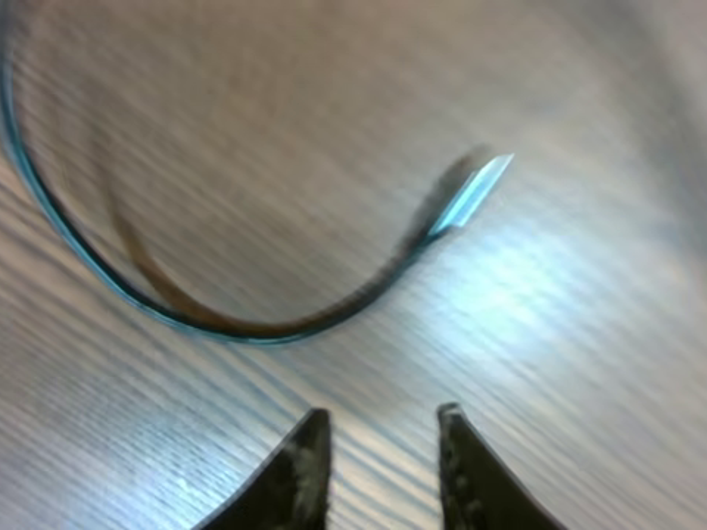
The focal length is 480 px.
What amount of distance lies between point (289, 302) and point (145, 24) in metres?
0.102

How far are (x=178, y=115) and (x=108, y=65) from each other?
2.7 cm

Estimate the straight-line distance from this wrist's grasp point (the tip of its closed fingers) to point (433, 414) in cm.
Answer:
8.6

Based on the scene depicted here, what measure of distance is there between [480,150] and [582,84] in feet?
0.143

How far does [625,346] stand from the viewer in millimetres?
174

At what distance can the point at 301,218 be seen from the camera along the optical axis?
166 mm

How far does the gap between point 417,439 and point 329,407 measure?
0.035 m

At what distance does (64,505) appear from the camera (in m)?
0.177

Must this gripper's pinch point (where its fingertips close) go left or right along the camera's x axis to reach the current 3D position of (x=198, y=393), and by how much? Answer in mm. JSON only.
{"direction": "left", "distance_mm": 61}

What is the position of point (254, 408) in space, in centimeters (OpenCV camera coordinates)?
(-3.5, 5.1, 17.4)

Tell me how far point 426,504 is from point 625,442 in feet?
0.268

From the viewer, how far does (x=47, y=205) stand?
164mm

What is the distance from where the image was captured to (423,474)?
0.178 meters

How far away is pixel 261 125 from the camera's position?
163 millimetres

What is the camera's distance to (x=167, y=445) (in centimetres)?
17.5

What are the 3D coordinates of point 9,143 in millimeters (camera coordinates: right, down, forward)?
(-110, -39, 162)

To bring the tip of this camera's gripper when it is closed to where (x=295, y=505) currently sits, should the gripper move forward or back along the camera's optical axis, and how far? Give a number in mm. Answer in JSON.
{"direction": "back", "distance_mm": 33}

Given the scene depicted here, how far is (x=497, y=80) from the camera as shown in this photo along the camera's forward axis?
162mm

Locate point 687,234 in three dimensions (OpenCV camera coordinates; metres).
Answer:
(0.126, -0.011, 0.169)

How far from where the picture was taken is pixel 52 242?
166 millimetres

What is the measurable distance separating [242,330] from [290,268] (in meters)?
0.028

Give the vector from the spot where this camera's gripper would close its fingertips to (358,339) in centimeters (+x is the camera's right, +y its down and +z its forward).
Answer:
(-0.5, -0.7, 7.7)
